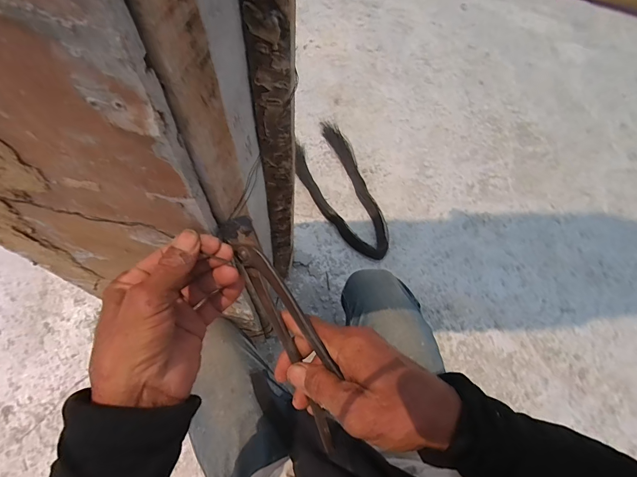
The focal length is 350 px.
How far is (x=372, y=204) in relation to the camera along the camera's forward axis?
100.8 cm

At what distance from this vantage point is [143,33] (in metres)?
0.146

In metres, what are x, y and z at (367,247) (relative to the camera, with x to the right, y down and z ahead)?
(0.134, 0.024, 0.936)

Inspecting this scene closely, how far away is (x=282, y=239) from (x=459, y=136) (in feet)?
2.733

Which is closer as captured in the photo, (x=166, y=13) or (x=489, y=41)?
(x=166, y=13)

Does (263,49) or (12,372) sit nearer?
(263,49)

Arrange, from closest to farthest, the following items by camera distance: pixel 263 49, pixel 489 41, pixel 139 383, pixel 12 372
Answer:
pixel 139 383 < pixel 263 49 < pixel 12 372 < pixel 489 41

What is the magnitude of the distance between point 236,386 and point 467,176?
0.933 meters

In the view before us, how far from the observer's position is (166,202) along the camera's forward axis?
0.252 metres

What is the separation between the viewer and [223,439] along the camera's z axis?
0.477m

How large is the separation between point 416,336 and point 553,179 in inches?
35.04

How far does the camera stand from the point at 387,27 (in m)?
1.418

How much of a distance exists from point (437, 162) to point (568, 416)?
29.63 inches

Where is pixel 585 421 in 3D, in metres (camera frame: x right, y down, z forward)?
(0.611, 0.419, 0.782)

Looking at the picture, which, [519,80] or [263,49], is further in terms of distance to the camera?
[519,80]

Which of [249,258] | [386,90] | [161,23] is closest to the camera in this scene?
[161,23]

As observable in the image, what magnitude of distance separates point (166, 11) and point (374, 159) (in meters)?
1.000

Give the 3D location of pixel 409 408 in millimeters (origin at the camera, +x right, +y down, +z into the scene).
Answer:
(60, 113, 226)

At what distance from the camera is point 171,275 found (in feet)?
0.794

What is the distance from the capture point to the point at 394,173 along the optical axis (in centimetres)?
108.6

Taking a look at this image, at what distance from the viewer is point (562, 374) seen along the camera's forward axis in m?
0.843

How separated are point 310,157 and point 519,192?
66.1 cm

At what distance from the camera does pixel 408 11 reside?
1606mm
